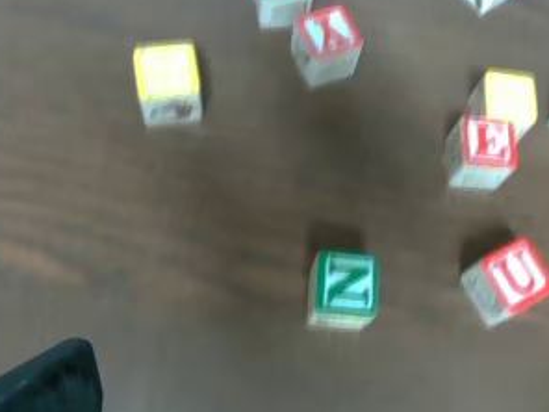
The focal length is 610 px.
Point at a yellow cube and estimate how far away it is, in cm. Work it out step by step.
Position in the image: (501, 99)
Edges: (480, 82), (536, 112)
Span in the image = √((536 - 480)² + (112 - 82)²) = 64 px
Real span ≈ 3.5 cm
Distance from the camera = focal length · real span / span in the image = 610 · 3.5 / 64 = 33.4 cm
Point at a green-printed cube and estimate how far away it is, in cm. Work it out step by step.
Position in the image: (345, 271)
Edges: (341, 327), (346, 253)
Span in the image = √((346 - 341)² + (327 - 253)²) = 74 px
Real span ≈ 3.4 cm
Distance from the camera = focal length · real span / span in the image = 610 · 3.4 / 74 = 28.0 cm
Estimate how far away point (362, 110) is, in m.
0.35
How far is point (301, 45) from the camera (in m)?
0.34
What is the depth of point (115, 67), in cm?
33.4
